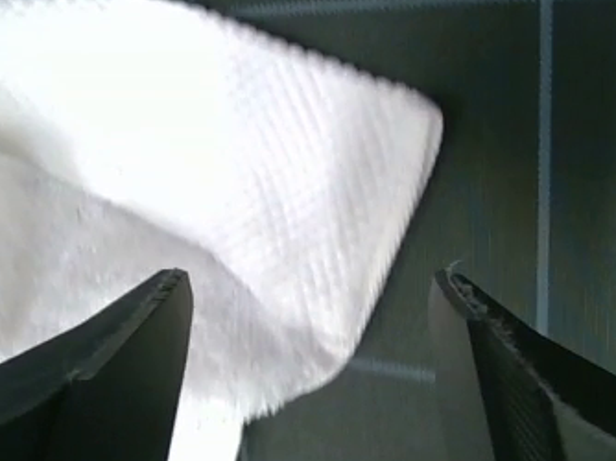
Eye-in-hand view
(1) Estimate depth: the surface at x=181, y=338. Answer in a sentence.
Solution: The estimated depth of the surface at x=181, y=338 from the camera is 0.141 m.
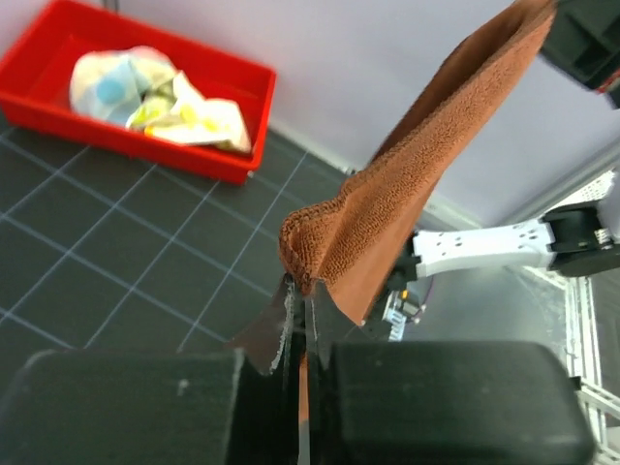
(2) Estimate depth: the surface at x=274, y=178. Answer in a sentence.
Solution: The estimated depth of the surface at x=274, y=178 from the camera is 0.772 m.
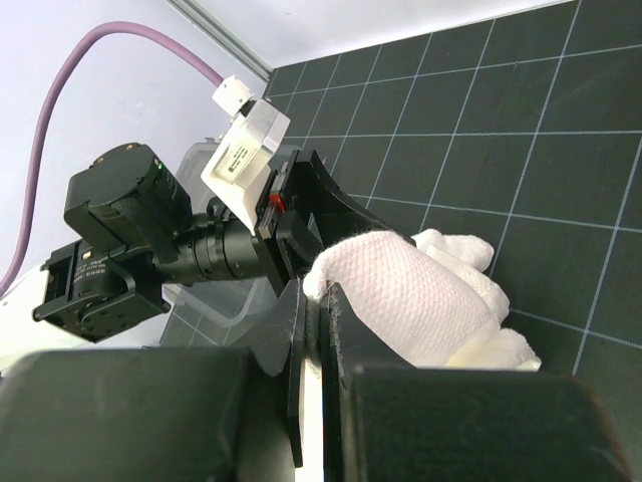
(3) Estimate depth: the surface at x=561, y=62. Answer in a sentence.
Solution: The estimated depth of the surface at x=561, y=62 from the camera is 0.483 m.
